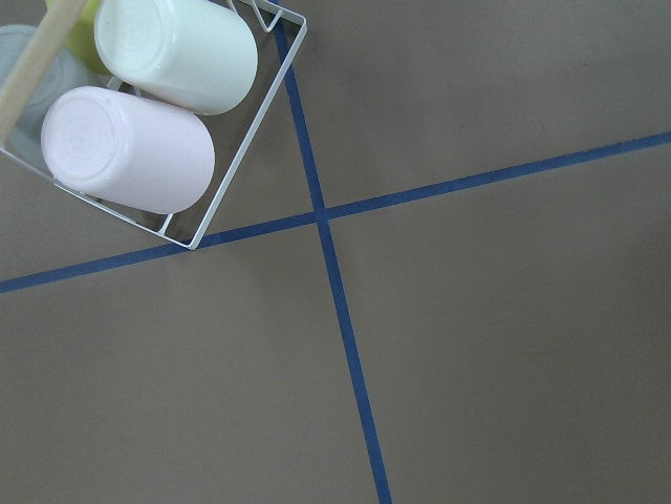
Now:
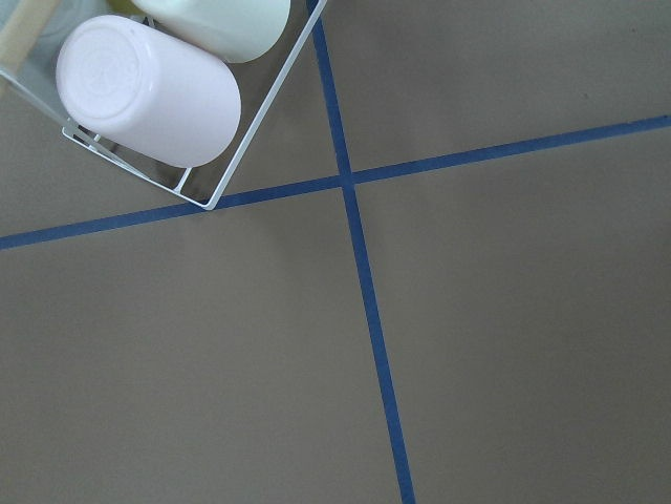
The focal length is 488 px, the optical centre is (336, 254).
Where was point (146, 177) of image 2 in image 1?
[132, 222]
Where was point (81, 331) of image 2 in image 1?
[74, 369]
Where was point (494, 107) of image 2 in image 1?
[457, 142]
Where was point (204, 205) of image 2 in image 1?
[187, 245]
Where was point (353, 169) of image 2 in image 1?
[327, 205]
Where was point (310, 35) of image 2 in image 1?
[283, 82]
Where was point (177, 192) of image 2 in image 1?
[161, 234]
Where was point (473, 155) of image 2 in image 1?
[439, 188]
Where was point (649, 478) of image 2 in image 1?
[622, 491]
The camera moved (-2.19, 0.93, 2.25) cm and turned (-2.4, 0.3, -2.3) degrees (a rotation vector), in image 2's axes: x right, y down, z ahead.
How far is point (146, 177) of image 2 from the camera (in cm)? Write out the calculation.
Match in image 1: (132, 222)
Lens distortion: small
Without the rotation = (132, 222) rotated by (2.4, -0.3, 2.3) degrees = (130, 193)
Disparity in x = 130 - 146 = -16 px
Pixels from centre = 130 - 336 = -206 px
Depth = (focal length * move right - pixels from centre * move ahead) / disparity = (488 * (-2.19) - (-206) * 2.25) / (-16) = (-1068.72 - (-463.5)) / (-16) = -605.22 / (-16) = 37.8 cm
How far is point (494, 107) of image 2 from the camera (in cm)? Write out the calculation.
Match in image 1: (457, 142)
Lens distortion: small
Without the rotation = (457, 142) rotated by (2.4, -0.3, 2.3) degrees = (460, 125)
Disparity in x = 460 - 494 = -34 px
Pixels from centre = 460 - 336 = 124 px
Depth = (focal length * move right - pixels from centre * move ahead) / disparity = (488 * (-2.19) - 124 * 2.25) / (-34) = (-1068.72 - 279) / (-34) = -1347.72 / (-34) = 39.6 cm
